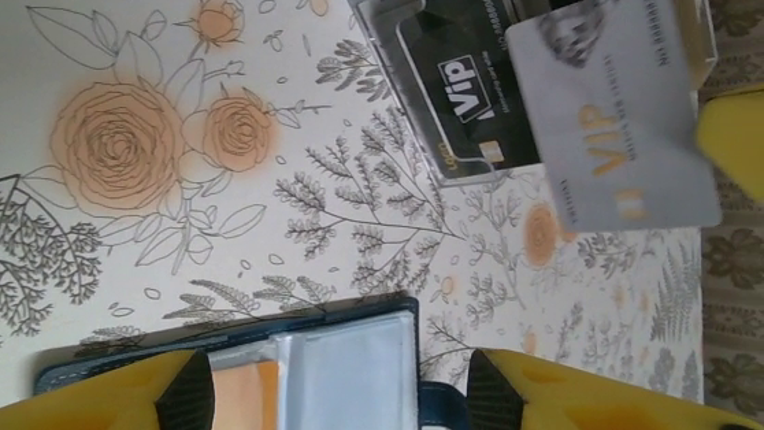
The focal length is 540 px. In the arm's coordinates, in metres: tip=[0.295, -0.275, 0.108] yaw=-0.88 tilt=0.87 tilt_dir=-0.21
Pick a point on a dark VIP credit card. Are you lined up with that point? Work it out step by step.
Dark VIP credit card: at (455, 40)
Going straight down, the gripper lands at: (131, 304)
Offset right in the picture ≈ 0.118 m
Offset up in the picture ≈ 0.096 m
Picture right, in the arm's axes = (cos(yaw), sin(yaw)) = (cos(-0.88), sin(-0.88)) = (0.637, -0.771)
Picture up, in the arm's axes = (-sin(yaw), cos(yaw)) = (0.771, 0.637)
Move = offset right * picture right + offset up * picture up = 0.118 * (0.637, -0.771) + 0.096 * (0.771, 0.637) = (0.149, -0.030) m
New position = tip + move = (0.295, -0.275) + (0.149, -0.030) = (0.444, -0.305) m
Length of the move = sqrt(0.149^2 + (-0.030)^2) = 0.152 m
Lined up (within 0.02 m)? 0.152 >= 0.02, so no
